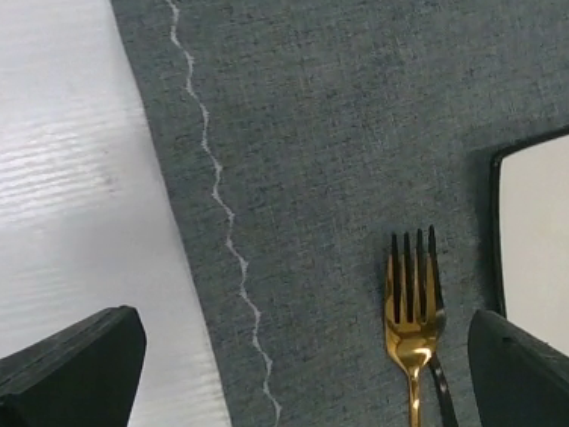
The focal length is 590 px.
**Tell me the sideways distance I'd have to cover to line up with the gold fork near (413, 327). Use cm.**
4.7cm right

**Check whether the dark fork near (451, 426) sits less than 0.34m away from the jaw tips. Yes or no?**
yes

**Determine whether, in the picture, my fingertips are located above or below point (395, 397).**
above

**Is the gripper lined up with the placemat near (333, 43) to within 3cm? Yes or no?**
yes

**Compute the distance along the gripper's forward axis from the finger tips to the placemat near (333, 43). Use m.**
approx. 0.148m

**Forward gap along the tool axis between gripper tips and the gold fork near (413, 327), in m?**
approx. 0.066m

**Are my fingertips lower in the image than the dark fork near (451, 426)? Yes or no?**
no

